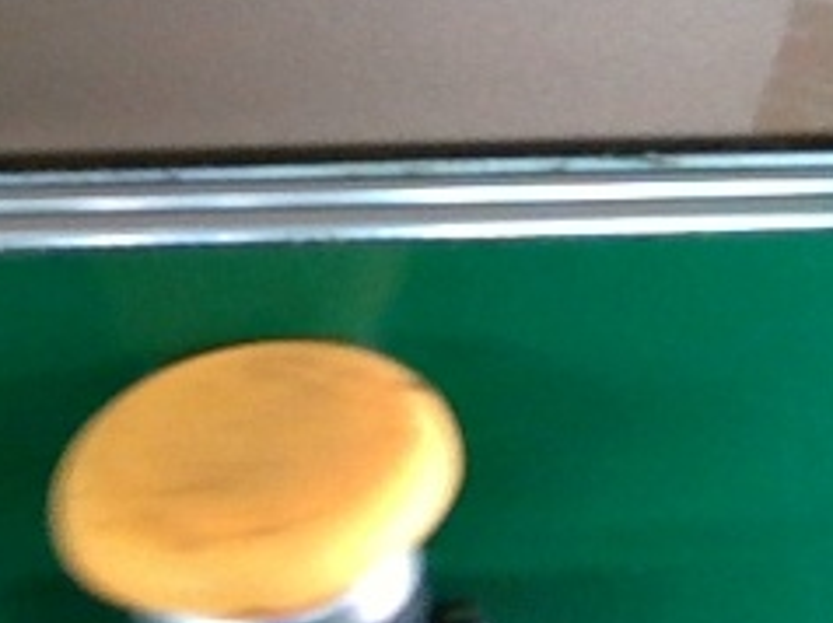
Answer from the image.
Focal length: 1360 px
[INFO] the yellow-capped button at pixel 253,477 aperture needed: 4.3 centimetres
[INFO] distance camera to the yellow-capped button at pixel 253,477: 13.7 centimetres
